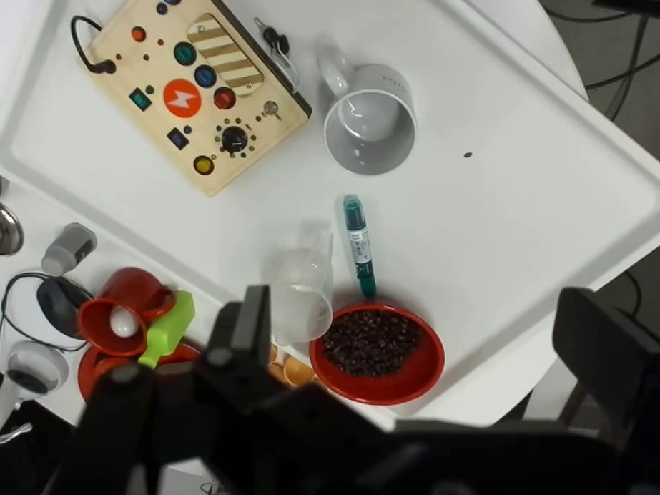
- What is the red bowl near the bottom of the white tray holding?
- The red bowl is holding a quantity of small, dark brown beans.
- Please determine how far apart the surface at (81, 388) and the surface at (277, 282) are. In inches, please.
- I get 15.6 inches.
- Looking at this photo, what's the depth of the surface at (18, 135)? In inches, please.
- Maybe 23.5 inches.
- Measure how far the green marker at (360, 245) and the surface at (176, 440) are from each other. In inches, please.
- Roughly 19.3 inches in a straight line.
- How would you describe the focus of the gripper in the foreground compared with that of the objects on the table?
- The dark gripper in the foreground is blurred, whereas the objects on the table are comparatively clear.
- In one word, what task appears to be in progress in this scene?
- Pouring
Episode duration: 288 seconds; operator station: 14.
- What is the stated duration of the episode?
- The stated duration of the episode is 288 seconds.
